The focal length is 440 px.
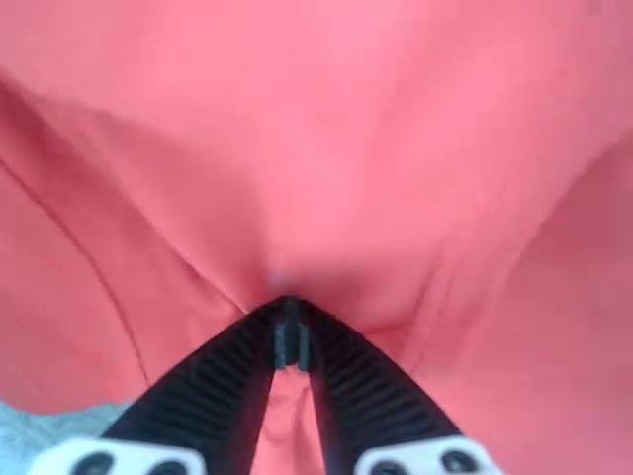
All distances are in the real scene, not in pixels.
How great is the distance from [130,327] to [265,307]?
46 millimetres

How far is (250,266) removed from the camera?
13.2cm

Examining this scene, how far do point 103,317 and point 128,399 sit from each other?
0.033 meters

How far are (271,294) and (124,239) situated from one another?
0.148ft

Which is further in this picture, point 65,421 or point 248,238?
point 65,421

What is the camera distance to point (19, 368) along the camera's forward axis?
0.138 meters

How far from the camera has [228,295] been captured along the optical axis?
13.8 centimetres

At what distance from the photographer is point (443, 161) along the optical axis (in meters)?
0.116

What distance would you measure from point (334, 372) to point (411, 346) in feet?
0.171

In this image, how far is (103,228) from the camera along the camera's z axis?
0.415ft

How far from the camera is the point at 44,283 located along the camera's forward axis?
12.8 centimetres

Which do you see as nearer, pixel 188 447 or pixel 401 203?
pixel 188 447

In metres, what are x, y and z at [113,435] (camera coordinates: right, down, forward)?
(-0.037, 0.034, 0.077)

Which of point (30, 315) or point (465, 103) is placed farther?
point (30, 315)

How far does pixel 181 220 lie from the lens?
0.413 feet

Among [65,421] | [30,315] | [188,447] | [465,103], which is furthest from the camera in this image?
[65,421]

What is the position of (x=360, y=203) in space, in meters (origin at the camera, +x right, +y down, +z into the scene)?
(0.009, -0.009, 0.121)

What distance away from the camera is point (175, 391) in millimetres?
90

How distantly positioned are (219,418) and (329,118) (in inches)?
2.87

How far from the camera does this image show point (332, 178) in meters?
0.118

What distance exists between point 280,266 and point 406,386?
0.171 ft

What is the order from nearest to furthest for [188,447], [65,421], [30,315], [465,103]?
[188,447] < [465,103] < [30,315] < [65,421]

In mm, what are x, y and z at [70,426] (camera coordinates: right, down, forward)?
(-95, 70, 166)
